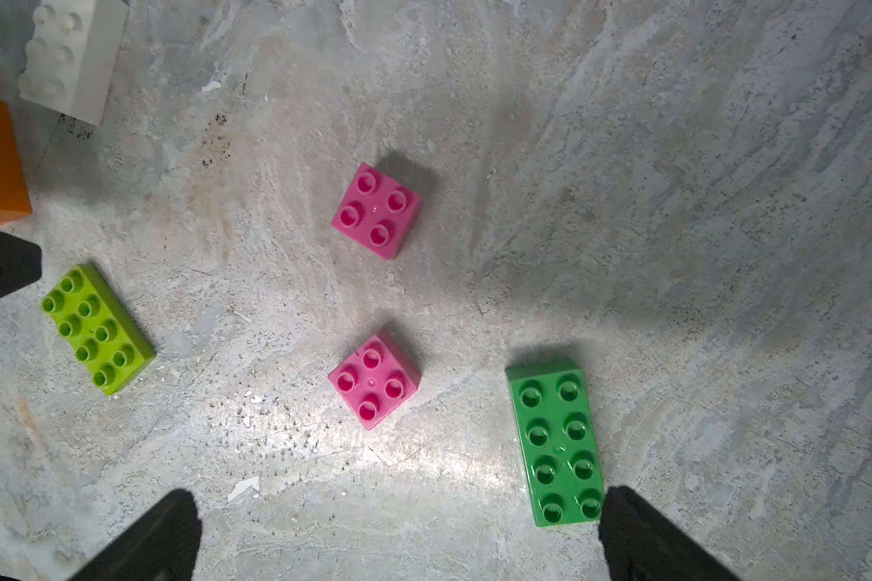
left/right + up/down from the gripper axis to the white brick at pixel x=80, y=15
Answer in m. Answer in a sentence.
The in-plane displacement from the gripper axis to the white brick at pixel x=80, y=15 amounts to 0.161 metres to the left and 0.108 metres up.
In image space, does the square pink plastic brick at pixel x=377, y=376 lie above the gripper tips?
Yes.
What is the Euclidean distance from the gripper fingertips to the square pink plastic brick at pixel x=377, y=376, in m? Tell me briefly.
Around 0.095 metres, I'd say.
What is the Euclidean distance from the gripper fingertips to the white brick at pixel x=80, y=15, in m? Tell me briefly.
Around 0.262 metres, I'd say.
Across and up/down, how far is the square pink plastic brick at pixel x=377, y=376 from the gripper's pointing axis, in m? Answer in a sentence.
It's 0.009 metres to the left and 0.035 metres down in the gripper's frame.
